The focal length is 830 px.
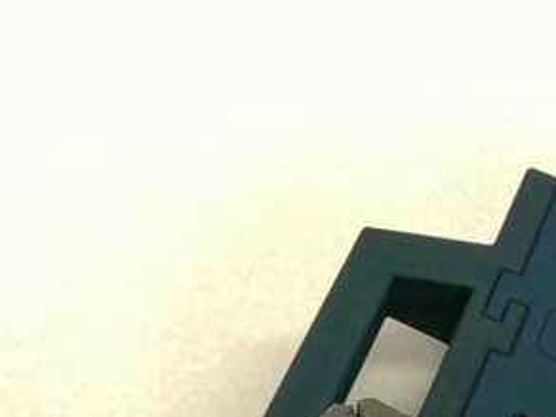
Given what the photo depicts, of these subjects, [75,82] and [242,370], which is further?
[75,82]

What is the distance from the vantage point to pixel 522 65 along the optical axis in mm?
388

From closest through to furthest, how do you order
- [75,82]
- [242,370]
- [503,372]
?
[503,372], [242,370], [75,82]

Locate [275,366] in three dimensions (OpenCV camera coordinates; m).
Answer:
(-0.001, 0.062, 0.317)

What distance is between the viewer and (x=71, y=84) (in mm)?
396

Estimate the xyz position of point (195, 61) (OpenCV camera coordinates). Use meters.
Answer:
(-0.039, -0.068, 0.399)

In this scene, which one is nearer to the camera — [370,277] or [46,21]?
[370,277]

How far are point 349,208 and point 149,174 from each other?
89 millimetres

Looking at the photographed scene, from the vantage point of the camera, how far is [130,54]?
404 mm

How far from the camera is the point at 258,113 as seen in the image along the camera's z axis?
38.1 cm

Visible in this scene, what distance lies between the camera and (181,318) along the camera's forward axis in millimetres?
329

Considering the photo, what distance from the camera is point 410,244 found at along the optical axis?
0.24 m

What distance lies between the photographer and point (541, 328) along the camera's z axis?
0.751 feet

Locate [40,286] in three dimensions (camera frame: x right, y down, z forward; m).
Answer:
(-0.097, 0.033, 0.340)

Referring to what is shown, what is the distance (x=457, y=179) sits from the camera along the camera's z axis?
1.174 ft

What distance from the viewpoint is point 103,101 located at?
39.0cm

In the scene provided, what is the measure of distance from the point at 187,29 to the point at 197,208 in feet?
0.33

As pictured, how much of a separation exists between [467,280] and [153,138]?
0.608 feet

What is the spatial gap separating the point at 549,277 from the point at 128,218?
0.611ft

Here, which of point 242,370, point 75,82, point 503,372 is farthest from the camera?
point 75,82

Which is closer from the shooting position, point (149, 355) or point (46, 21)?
point (149, 355)

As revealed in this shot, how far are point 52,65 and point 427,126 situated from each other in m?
0.18

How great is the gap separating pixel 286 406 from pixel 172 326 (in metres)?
0.12
